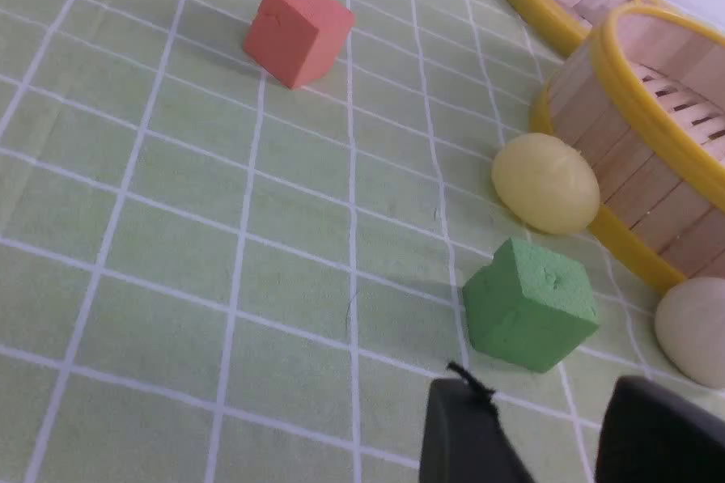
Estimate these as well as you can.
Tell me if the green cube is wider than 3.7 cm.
Yes
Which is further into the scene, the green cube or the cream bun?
The cream bun
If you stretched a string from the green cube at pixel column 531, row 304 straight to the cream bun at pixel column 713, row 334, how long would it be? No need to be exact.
11 cm
